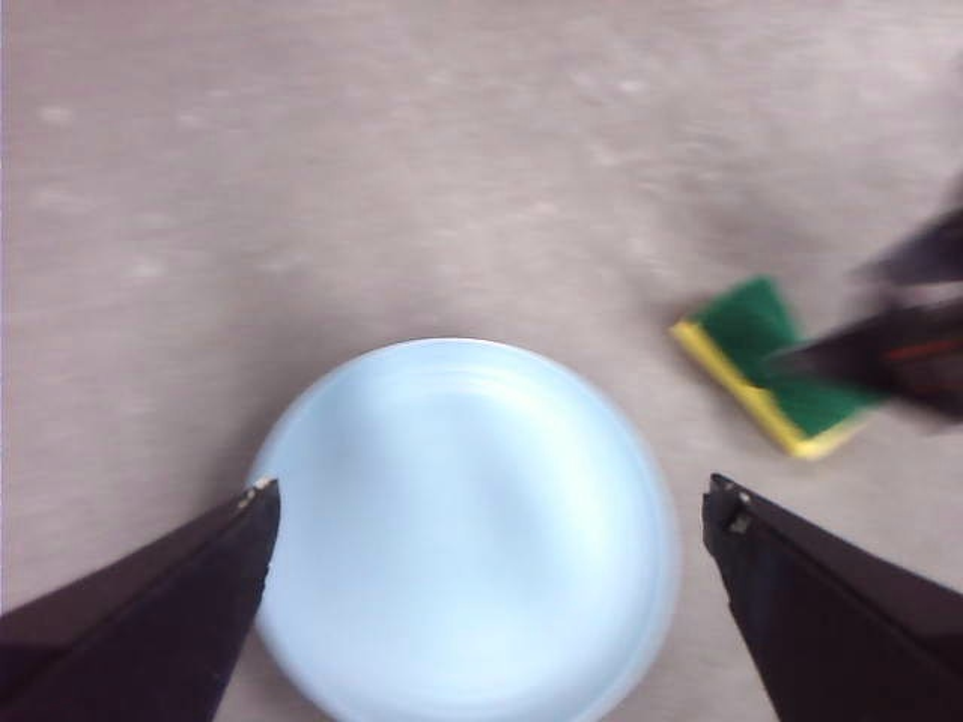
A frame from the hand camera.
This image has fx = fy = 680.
Q1. If the gripper moved a little to the left in this view, would it get closer to the sponge seen at column 733, row 334?
A1. no

Q2. Scanning the camera image from right to left, does the sponge seen at column 733, row 334 show up earlier than the gripper?
A2. yes

